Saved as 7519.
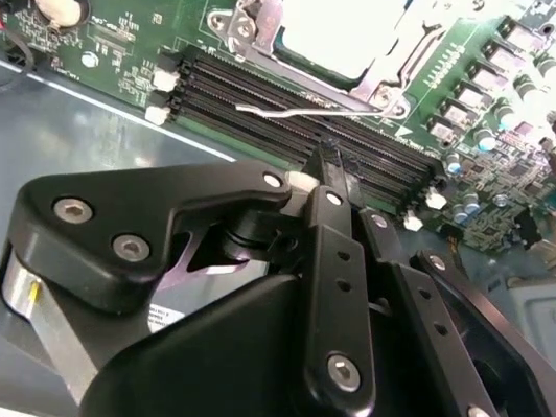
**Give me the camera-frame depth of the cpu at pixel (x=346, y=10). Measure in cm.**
16.3

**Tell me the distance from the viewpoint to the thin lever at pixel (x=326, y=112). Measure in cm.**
20.2

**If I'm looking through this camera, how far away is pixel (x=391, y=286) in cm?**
9.4

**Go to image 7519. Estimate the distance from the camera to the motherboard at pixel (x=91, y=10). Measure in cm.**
18.7

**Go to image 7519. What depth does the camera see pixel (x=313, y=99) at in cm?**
20.1

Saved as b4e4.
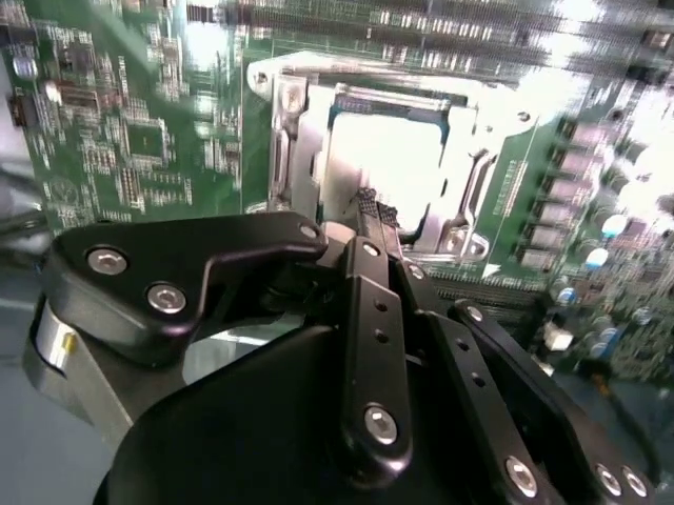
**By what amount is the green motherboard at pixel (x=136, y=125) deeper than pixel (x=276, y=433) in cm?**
9.8

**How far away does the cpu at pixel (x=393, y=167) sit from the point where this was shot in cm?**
15.3

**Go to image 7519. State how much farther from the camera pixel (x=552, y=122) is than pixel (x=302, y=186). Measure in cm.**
6.3

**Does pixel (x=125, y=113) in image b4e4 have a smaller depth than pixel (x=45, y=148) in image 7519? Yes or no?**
yes

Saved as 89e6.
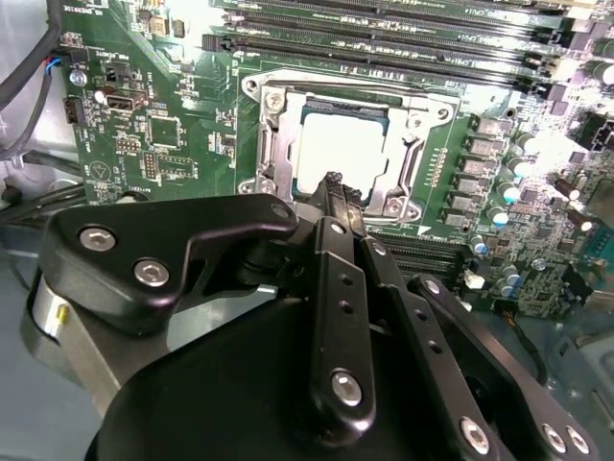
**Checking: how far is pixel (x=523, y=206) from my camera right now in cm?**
20.7

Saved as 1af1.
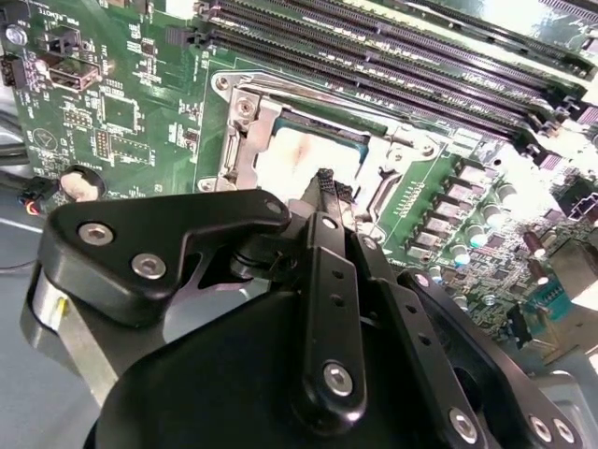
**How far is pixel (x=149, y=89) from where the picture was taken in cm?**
16.3

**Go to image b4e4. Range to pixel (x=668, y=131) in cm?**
14.6

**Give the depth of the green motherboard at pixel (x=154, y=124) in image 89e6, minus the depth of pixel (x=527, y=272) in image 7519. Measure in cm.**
-3.1

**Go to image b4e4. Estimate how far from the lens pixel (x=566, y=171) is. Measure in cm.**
15.2

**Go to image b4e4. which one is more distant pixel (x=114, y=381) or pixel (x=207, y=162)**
pixel (x=207, y=162)

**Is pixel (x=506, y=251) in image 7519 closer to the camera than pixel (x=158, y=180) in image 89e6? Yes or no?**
no

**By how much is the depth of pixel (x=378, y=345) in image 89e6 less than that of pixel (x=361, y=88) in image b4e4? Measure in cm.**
5.6

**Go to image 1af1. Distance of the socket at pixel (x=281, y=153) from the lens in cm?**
16.6

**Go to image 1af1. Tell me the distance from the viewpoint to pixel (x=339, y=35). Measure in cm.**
13.7

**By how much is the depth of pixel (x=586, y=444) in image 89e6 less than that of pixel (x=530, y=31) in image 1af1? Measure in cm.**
5.1

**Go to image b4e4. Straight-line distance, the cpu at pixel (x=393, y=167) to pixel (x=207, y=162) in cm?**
7.4

